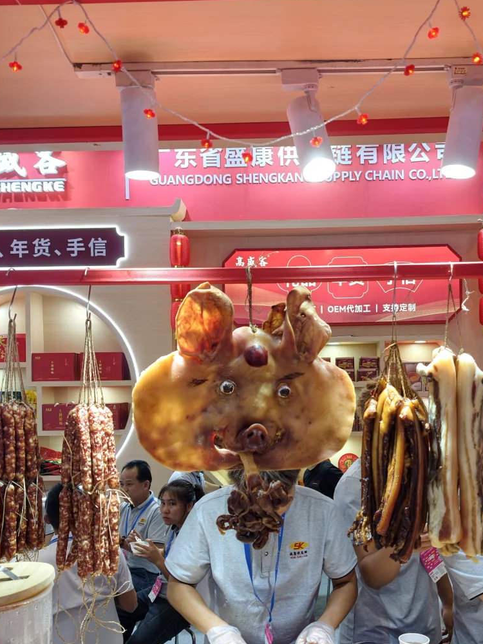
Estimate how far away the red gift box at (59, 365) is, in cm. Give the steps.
Endpoints: (31, 367), (81, 367)
Physical span ≈ 37.8 cm
Span in pixels = 81 - 31 = 50 px
Focal length ≈ 640 px
Depth = focal length × physical span / span in pixels = 640 × 37.8 / 50 = 483.8 cm
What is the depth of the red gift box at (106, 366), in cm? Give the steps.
Endpoints: (77, 370), (129, 370)
Physical span ≈ 39.5 cm
Span in pixels = 129 - 77 = 52 px
Depth = focal length × physical span / span in pixels = 640 × 39.5 / 52 = 486.2 cm
